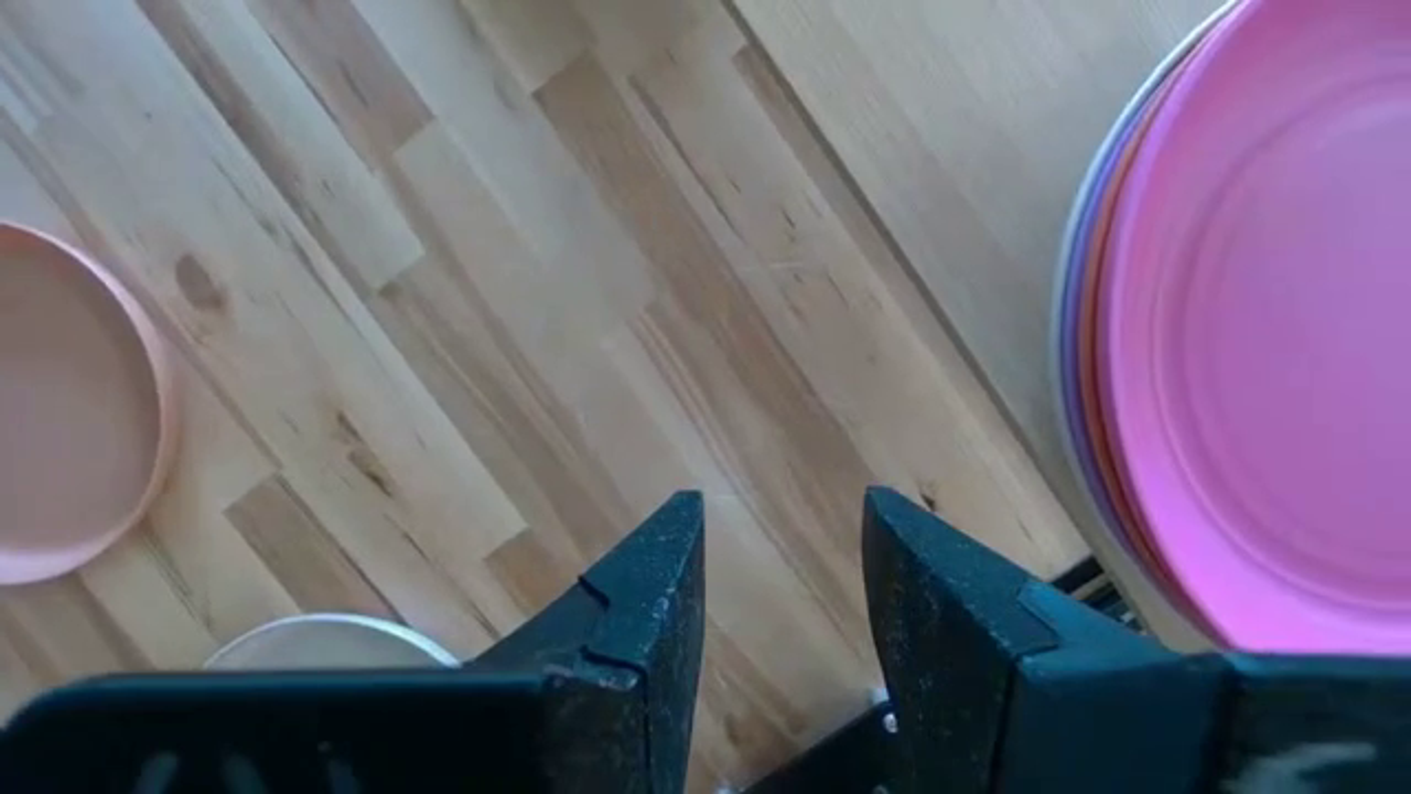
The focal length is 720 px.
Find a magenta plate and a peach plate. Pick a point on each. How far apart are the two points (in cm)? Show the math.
Magenta plate: at (1277, 331), depth ≈ 18.5 cm
Peach plate: at (65, 409), depth ≈ 37.5 cm
Gap in the image plane ≈ 49.4 cm
Depth gap = 37.5 - 18.5 = 19.0 cm
Total distance = √(gap in the image plane² + depth gap²) = √(49.4² + 19.0²) = 52.9 cm
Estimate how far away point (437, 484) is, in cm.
37.9
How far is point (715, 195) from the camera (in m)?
0.359
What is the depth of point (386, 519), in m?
0.381
